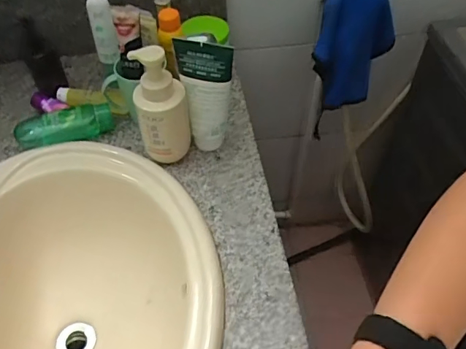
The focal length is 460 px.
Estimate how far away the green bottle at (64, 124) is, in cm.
78.9
